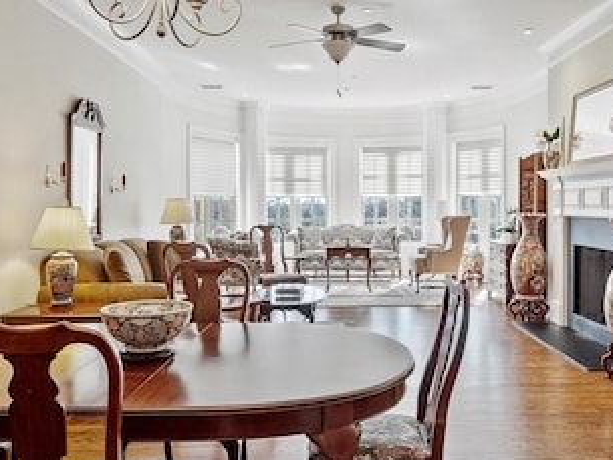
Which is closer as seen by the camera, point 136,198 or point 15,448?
point 15,448

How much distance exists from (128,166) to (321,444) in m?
5.52

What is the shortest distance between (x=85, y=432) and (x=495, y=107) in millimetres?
7471

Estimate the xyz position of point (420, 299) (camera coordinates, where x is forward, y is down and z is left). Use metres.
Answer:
(8.30, 0.93, -1.54)

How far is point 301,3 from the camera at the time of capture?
5.07 m

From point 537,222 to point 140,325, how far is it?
18.3 feet

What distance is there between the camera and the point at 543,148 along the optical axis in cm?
653

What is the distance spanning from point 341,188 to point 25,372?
9377 millimetres

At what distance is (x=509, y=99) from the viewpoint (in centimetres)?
878

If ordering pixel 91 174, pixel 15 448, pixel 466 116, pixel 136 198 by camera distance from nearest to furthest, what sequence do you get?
pixel 15 448
pixel 91 174
pixel 136 198
pixel 466 116

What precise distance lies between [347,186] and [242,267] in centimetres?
779

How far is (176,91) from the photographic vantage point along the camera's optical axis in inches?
330

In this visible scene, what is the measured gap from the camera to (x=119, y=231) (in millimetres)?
6542

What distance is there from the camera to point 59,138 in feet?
16.6

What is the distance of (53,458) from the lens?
1.51 meters

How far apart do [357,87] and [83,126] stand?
13.9 ft

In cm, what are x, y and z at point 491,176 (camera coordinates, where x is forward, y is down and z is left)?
(938, -82, -284)

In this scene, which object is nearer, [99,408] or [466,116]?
[99,408]

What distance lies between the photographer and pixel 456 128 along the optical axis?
995 centimetres

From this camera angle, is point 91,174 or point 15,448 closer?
point 15,448

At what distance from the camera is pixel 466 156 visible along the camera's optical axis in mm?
9801

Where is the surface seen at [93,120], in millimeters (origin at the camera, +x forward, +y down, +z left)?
(5599, -960, 1835)

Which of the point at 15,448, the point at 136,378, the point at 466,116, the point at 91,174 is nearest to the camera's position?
the point at 15,448
